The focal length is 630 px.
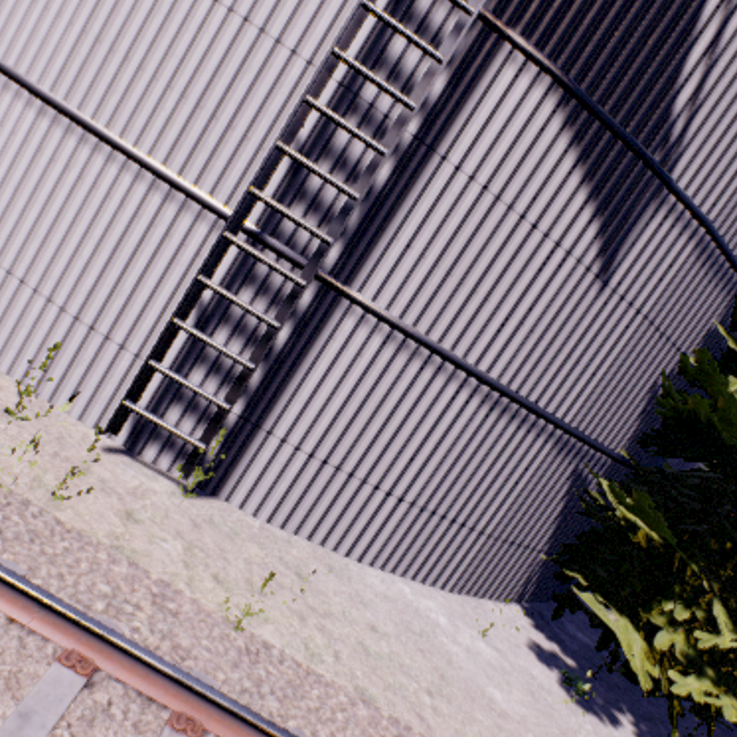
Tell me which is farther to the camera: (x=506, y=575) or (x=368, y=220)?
(x=506, y=575)

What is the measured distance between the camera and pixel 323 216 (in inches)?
265

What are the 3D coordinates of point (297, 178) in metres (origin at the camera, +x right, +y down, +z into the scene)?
(-0.73, -1.97, 6.63)

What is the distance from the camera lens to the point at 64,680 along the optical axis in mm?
3715

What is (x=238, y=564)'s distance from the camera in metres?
6.31

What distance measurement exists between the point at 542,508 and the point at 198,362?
204 inches

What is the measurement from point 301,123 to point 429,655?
5.72 meters

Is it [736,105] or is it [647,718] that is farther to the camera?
[647,718]

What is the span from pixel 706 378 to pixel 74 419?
8.07 meters

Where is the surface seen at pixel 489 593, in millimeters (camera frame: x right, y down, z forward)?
(1799, 3336, 9243)

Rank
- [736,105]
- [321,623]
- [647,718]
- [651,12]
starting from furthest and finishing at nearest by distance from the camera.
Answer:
[647,718], [736,105], [651,12], [321,623]

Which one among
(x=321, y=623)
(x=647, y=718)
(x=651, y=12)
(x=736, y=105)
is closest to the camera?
(x=321, y=623)

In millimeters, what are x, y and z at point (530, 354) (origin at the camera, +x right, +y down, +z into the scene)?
(1985, -162, 7631)

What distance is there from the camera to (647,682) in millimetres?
7600

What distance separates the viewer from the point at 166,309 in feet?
22.6

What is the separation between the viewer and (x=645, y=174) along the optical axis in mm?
7233

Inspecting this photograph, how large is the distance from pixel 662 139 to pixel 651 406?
3.81 metres

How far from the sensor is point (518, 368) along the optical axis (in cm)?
765

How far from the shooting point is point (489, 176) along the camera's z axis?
6.79 m

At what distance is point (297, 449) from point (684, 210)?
5.50 meters

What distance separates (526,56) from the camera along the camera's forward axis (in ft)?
21.5

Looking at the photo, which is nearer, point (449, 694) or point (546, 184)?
point (449, 694)

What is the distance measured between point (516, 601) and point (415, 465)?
3.74 metres
